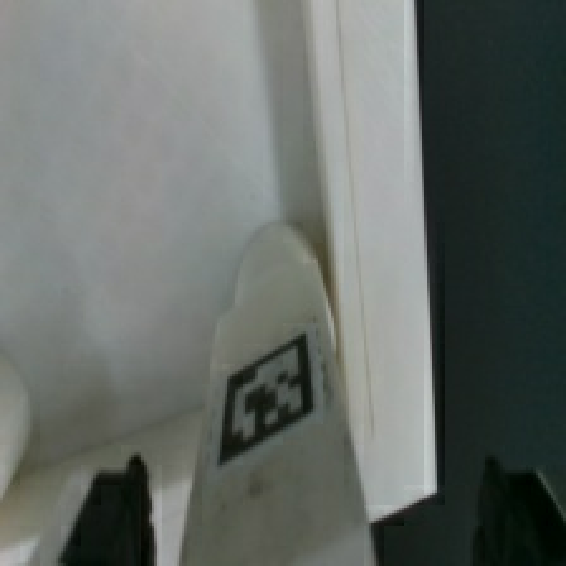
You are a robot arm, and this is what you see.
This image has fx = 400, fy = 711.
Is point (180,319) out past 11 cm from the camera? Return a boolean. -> True
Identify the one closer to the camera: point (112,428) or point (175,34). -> That would be point (175,34).
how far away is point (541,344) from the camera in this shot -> 16.6 cm.
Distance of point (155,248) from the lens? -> Depth: 14.6 cm.
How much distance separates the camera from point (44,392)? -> Maybe 15.5 cm.
